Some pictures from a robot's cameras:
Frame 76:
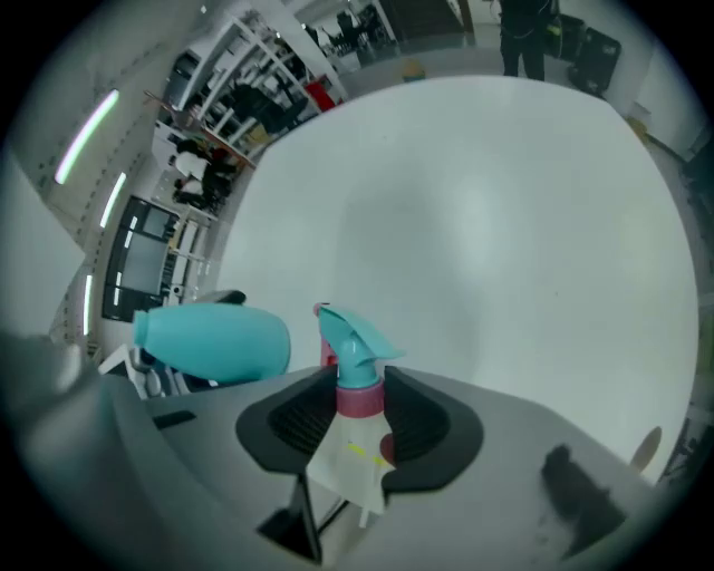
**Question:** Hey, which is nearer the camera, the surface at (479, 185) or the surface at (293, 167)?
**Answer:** surface at (479, 185)

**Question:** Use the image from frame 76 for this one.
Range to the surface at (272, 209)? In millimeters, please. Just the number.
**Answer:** 282

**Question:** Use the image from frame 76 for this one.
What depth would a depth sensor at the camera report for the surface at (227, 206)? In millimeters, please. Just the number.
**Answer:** 2954

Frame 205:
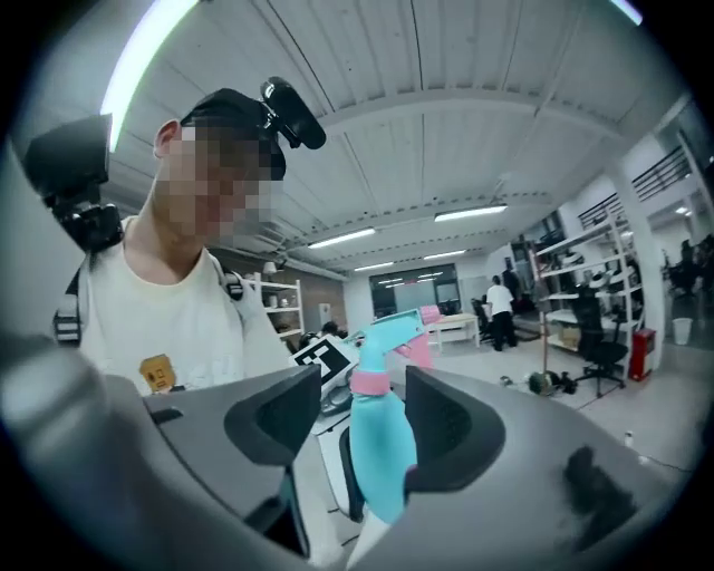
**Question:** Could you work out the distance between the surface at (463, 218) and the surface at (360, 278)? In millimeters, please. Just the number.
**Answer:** 3790

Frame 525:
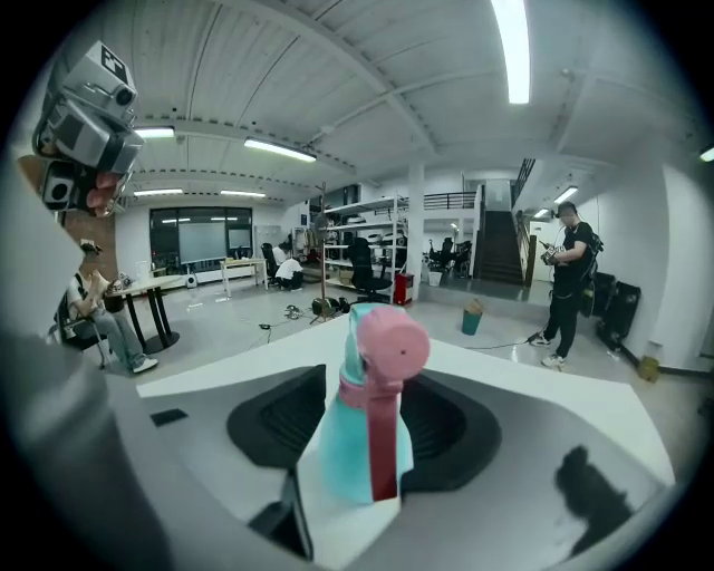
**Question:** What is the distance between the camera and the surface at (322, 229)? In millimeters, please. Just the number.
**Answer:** 1771

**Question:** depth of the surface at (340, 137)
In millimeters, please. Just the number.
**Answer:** 2415

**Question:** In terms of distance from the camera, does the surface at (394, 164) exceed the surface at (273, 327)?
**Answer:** Yep.

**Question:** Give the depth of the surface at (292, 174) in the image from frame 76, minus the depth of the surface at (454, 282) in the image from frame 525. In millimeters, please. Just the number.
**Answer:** -3335

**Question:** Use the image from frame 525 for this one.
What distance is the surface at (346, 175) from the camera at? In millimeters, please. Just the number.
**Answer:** 3984

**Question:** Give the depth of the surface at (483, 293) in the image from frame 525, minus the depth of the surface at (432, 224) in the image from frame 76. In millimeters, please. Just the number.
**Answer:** 2531

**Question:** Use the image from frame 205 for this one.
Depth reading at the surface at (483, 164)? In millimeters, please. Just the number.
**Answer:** 1680

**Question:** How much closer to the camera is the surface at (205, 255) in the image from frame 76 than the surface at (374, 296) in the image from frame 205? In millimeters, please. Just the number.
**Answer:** 2890

